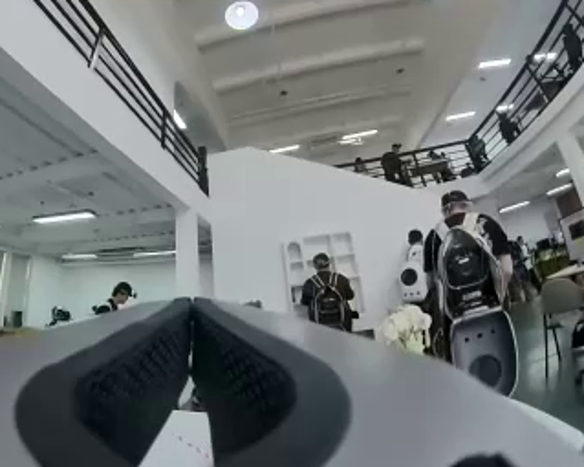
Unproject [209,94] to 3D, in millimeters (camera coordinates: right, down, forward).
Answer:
(-1844, -3332, 5877)

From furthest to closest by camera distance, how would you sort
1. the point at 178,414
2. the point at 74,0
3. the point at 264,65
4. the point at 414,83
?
the point at 414,83, the point at 264,65, the point at 74,0, the point at 178,414

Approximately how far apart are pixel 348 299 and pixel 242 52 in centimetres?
576.7

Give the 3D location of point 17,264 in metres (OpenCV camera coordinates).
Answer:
(-6.903, 1.318, 5.032)

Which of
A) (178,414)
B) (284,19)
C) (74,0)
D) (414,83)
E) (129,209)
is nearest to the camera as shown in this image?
(178,414)

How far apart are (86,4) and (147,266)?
6276mm

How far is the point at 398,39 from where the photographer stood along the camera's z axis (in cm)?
638.4

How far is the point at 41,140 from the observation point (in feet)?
6.02

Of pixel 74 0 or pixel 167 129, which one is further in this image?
pixel 167 129

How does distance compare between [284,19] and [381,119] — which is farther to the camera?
[381,119]

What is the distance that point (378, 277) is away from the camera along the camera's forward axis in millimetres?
4442

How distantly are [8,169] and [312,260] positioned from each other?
14.484 feet

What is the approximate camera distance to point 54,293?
592.4 cm

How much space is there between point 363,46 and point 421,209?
15.124 ft

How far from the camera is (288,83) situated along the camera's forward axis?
22.960 ft

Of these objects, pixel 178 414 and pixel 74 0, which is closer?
pixel 178 414

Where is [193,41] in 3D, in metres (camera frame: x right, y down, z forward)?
(-1.949, -4.217, 4.843)

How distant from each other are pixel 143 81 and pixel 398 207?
4.34 meters

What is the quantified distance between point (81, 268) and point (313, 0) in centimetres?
901.7

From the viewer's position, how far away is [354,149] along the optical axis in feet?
34.31

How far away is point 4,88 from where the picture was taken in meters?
1.13

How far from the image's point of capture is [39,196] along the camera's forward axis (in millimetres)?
2945

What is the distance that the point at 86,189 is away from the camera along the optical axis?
307.0 centimetres
